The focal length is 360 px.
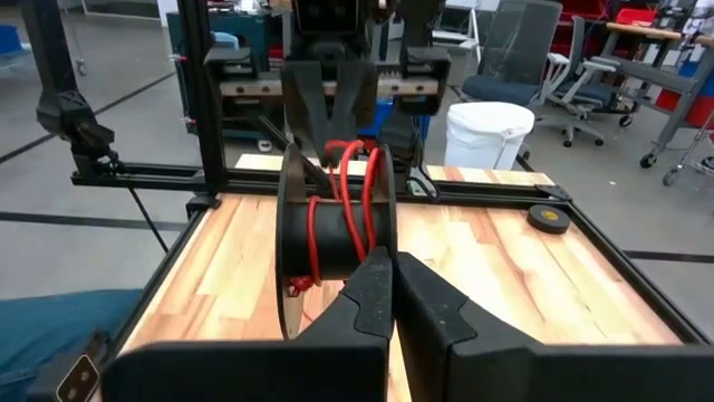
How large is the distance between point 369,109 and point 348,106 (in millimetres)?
34

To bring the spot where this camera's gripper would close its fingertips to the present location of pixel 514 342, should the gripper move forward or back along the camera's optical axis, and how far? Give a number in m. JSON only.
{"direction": "back", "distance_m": 0.053}

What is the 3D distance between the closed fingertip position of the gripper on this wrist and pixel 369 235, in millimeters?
19

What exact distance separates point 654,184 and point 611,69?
3.465ft

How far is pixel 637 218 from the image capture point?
222.9 centimetres

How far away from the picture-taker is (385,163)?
5.11 inches

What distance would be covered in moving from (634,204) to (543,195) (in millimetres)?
2148

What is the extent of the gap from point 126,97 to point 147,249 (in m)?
2.30

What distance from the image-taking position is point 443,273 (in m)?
0.57

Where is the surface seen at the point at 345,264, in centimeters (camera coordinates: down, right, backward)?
(2.2, -0.5, -12.9)

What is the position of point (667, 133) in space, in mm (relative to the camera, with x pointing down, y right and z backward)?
(-547, 2435, -2817)

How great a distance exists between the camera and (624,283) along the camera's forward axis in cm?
58.2

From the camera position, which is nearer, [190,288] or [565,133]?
[190,288]

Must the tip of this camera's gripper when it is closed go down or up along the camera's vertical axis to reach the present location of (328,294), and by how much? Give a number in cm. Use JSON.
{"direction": "down", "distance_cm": 11.1}

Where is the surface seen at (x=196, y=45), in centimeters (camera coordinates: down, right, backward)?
(-25.2, -25.9, -57.3)

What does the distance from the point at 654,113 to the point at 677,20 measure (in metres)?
1.48

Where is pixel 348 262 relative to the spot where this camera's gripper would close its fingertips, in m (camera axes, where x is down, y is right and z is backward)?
(0.003, -0.014, -0.020)

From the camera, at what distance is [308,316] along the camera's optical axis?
0.48 meters

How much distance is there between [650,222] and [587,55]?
202.1 cm

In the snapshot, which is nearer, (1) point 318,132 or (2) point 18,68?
(1) point 318,132

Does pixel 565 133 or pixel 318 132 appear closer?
pixel 318 132

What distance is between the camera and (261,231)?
2.053 feet

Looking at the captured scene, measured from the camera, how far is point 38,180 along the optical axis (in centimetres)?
208.4

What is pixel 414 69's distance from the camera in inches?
10.79

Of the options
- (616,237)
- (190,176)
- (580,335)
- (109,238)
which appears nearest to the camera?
(580,335)

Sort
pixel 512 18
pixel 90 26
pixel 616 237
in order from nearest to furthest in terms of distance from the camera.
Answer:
pixel 616 237, pixel 512 18, pixel 90 26

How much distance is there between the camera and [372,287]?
78 millimetres
